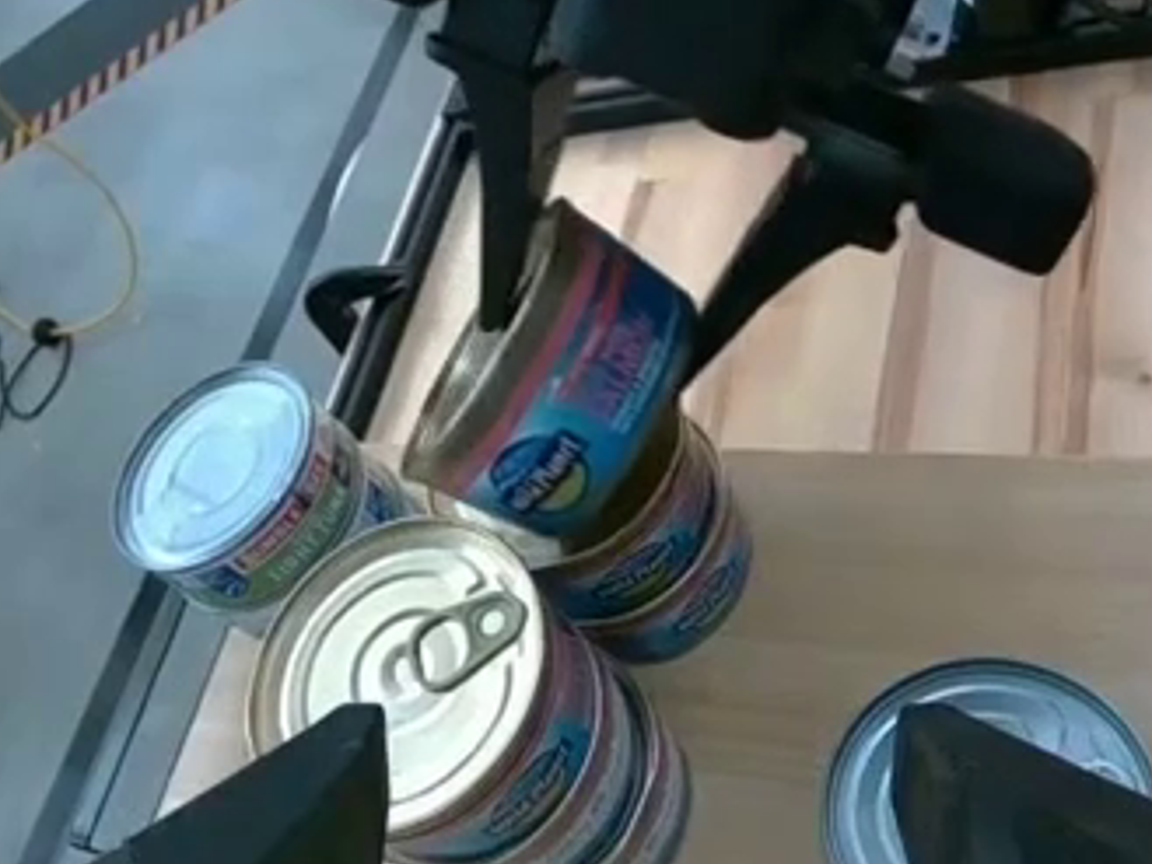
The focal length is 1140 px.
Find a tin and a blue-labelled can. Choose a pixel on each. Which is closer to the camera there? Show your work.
Tin: at (551, 404), depth ≈ 28.4 cm
Blue-labelled can: at (653, 634), depth ≈ 37.1 cm
Compare the depths: 28.4 < 37.1
Closer to the camera: tin
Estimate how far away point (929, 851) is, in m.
0.097
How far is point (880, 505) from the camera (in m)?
0.379
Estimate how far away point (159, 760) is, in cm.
181.1
